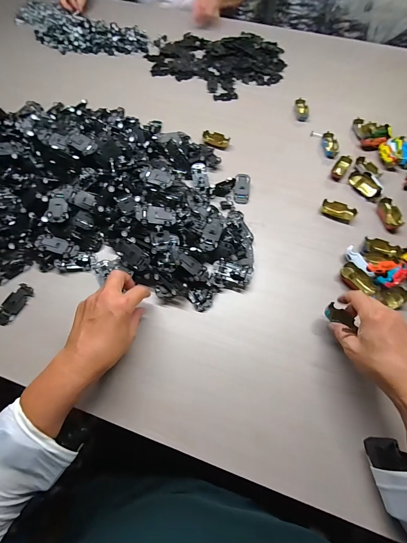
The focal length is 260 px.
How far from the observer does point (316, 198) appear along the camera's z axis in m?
0.536

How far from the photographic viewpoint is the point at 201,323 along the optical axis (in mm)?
414

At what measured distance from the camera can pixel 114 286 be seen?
347 millimetres

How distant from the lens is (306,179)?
563 mm

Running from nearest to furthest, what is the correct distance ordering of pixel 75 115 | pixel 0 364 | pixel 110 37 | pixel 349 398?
pixel 349 398, pixel 0 364, pixel 75 115, pixel 110 37

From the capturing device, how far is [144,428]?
346 mm

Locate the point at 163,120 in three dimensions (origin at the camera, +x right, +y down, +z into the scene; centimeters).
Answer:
(-9.6, -36.2, 63.4)

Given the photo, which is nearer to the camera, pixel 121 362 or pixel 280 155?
pixel 121 362

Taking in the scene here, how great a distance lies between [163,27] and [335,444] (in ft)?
3.773

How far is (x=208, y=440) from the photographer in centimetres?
35.2

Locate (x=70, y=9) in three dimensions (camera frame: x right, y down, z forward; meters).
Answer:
(-0.435, -0.853, 0.864)

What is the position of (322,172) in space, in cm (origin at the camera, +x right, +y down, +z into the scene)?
(25.6, -21.1, 56.8)

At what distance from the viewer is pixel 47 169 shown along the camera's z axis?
0.489 metres

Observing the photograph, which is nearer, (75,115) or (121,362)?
(121,362)

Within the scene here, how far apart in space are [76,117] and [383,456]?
76.8cm

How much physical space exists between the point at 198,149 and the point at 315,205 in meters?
0.270

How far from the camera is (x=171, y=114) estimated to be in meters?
0.651

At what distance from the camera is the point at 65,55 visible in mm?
771

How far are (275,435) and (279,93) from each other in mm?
776

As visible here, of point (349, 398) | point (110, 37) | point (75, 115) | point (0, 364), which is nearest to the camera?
point (349, 398)

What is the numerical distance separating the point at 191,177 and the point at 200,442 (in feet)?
1.517

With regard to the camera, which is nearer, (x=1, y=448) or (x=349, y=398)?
(x=1, y=448)

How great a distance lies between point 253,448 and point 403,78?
924 millimetres
